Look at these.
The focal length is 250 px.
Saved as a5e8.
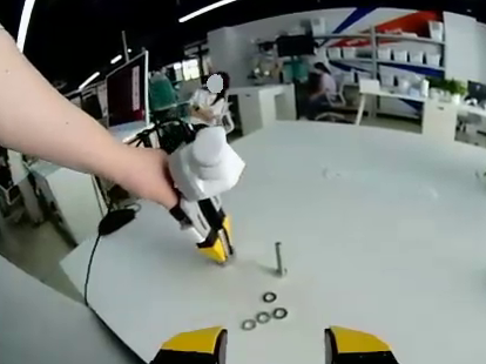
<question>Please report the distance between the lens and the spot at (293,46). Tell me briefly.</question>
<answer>That's 12 ft.</answer>
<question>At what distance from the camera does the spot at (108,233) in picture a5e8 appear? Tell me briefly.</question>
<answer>2 ft, roughly.</answer>
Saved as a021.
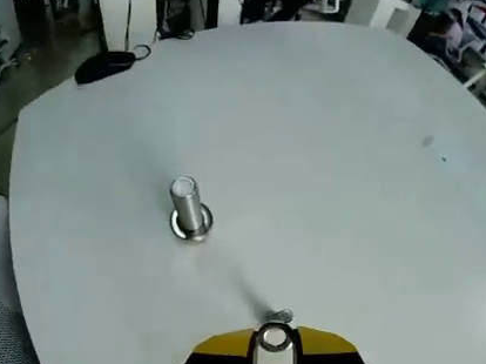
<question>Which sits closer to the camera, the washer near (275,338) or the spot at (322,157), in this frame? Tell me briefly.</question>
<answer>The closer one is the washer near (275,338).</answer>
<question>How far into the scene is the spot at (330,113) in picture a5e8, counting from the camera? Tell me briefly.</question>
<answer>14 ft.</answer>
